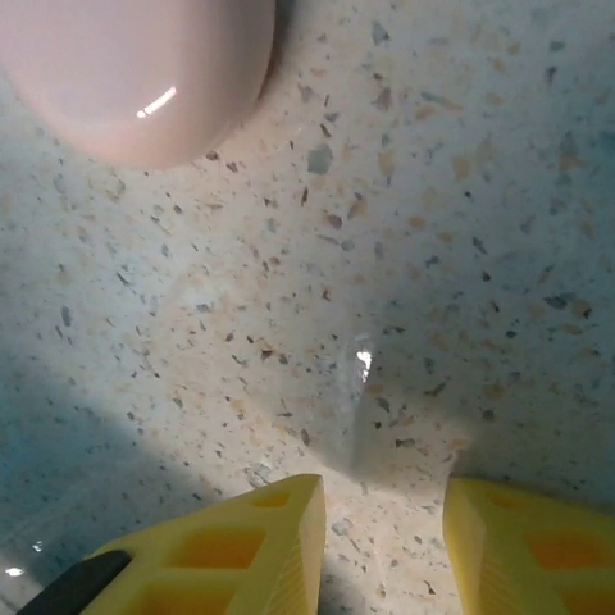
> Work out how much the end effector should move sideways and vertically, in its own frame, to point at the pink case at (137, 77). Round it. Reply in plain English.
You'd move 0.03 m to the left and 0.07 m up.
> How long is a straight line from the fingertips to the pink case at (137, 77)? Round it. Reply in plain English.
It measures 0.08 m.
